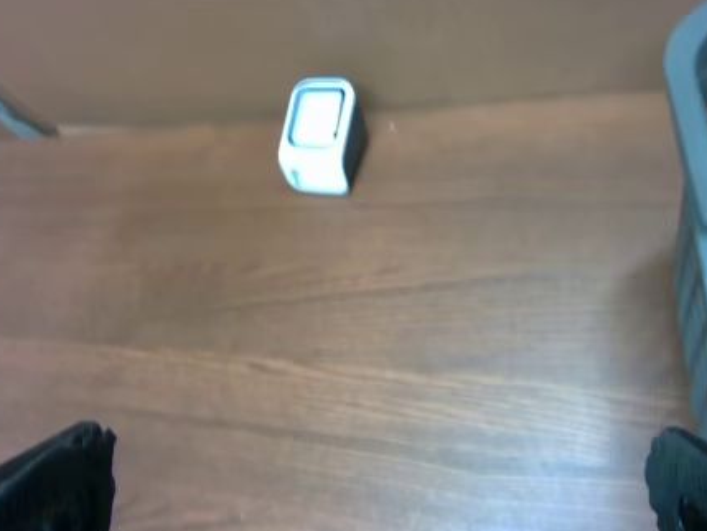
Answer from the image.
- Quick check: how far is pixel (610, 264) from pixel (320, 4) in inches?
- Just about 17.6 inches.
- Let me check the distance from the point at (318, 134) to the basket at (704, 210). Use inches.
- That's roughly 19.2 inches.
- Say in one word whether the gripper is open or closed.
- Open
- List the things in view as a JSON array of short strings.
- ["small white and dark boxy object", "grey-blue basket-like container", "brown wood-grain surface", "brown backdrop", "dark gripper fingers", "partly visible object at the left edge"]
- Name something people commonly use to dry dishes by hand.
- A tea towel
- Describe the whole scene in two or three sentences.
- A brown wood-grain surface is seen from above, with a small white and dark boxy object near its back edge. Part of a grey-blue basket-like container shows at the right, and the dark tips of a gripper appear in the two lower corners. The image is somewhat blurry, and light reflects off the surface.
